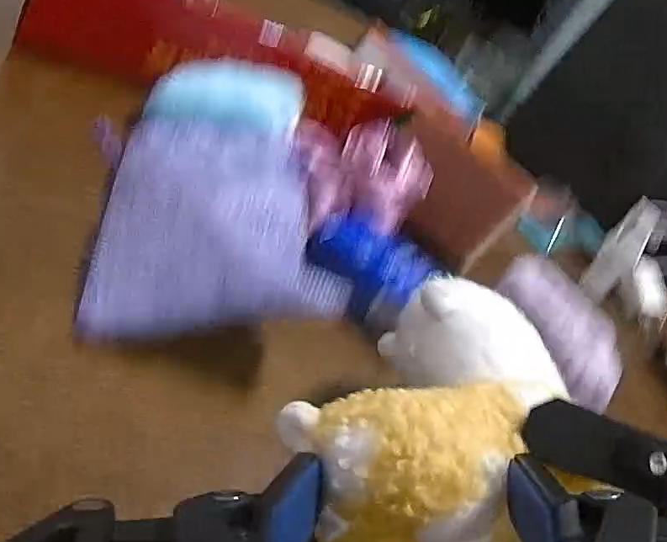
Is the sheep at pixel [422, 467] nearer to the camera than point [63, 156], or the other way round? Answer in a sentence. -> When point [63, 156] and the sheep at pixel [422, 467] are compared by distance to the camera, the closer is the sheep at pixel [422, 467].
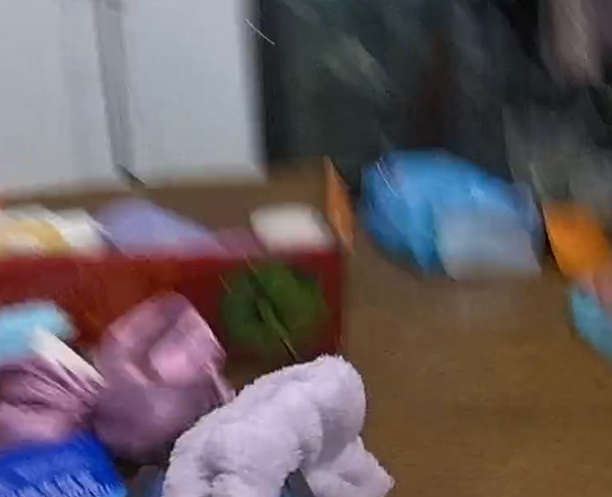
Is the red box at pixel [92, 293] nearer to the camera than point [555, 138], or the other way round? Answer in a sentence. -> When point [555, 138] and the red box at pixel [92, 293] are compared by distance to the camera, the closer is the red box at pixel [92, 293].
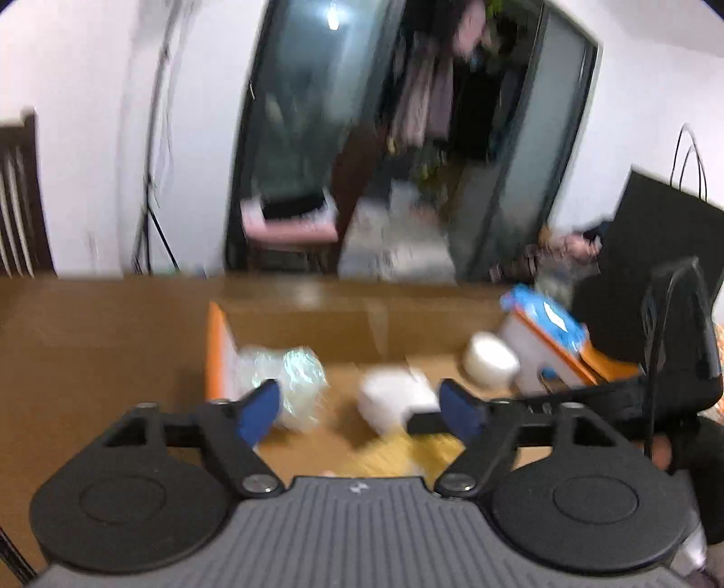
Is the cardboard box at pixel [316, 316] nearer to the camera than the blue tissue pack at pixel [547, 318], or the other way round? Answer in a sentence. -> When the blue tissue pack at pixel [547, 318] and the cardboard box at pixel [316, 316] are compared by distance to the camera, the closer is the cardboard box.
